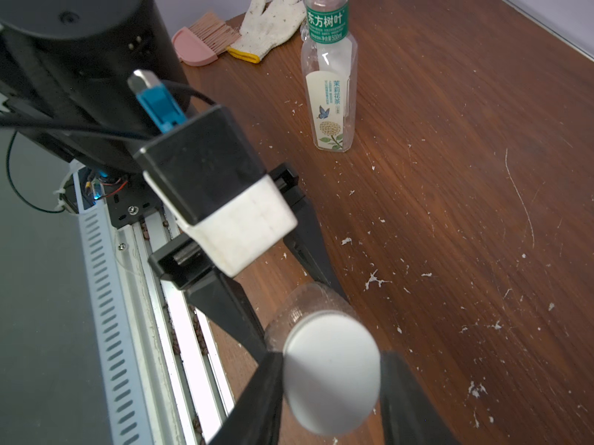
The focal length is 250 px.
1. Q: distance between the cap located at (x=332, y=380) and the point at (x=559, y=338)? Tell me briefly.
approx 33 centimetres
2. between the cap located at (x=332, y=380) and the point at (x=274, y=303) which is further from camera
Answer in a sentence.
I'd go with the point at (x=274, y=303).
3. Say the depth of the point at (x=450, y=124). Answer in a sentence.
It's 38 centimetres away.
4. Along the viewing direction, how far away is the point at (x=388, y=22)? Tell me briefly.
50 centimetres or so.
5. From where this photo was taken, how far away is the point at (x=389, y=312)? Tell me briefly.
Looks like 29 centimetres.
